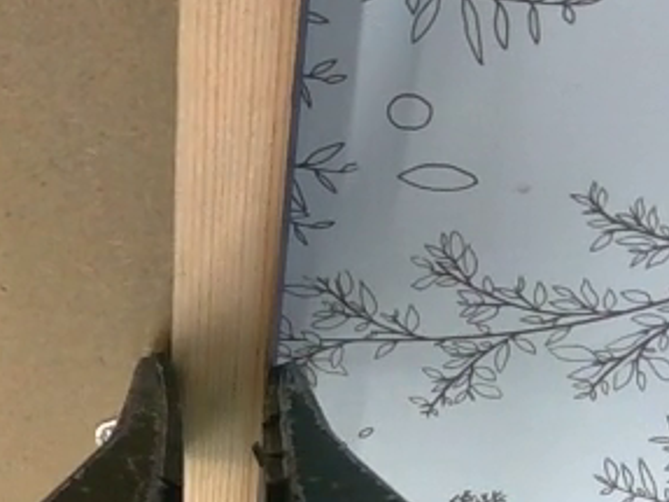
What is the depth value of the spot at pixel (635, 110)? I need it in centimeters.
13.5 cm
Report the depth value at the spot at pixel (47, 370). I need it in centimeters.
15.7 cm
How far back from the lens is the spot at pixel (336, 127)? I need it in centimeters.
13.8 cm
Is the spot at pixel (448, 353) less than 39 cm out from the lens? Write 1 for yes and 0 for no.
1
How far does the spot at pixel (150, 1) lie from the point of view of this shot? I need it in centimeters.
12.5 cm
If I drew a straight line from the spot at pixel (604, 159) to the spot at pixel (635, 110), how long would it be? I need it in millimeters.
8 mm
